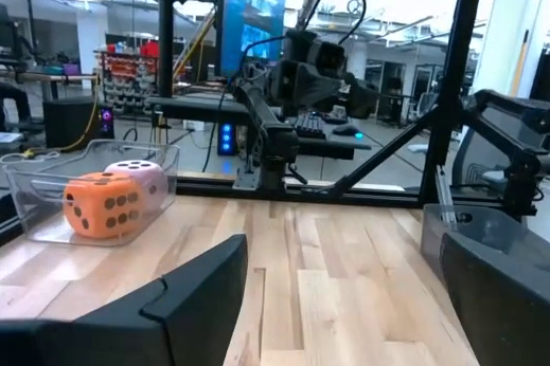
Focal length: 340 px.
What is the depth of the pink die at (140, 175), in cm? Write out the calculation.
Real size ≈ 9.8 cm
Edges: (123, 160), (165, 198)
Apparent size = √((165 − 123)² + (198 − 160)²) = 57 px
Depth = focal length × real size ÷ apparent size = 340 × 9.8 ÷ 57 = 58.5 cm
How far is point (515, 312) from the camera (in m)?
0.073
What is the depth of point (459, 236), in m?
0.102
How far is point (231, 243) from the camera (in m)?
0.098
